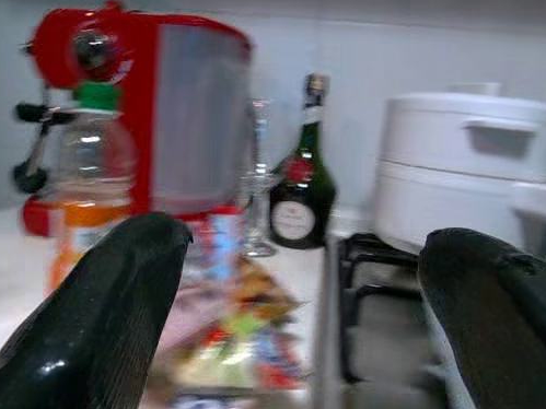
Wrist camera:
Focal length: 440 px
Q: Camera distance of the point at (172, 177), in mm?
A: 500 millimetres, roughly.
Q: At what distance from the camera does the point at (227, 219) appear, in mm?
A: Looks like 272 millimetres.
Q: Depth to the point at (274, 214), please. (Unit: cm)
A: About 58.7 centimetres from the camera.
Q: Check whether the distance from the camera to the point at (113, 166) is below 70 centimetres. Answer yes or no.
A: yes
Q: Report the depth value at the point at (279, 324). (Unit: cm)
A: 31.9 centimetres or so.
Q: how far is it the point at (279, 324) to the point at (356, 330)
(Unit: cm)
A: Estimated: 5.6 centimetres.
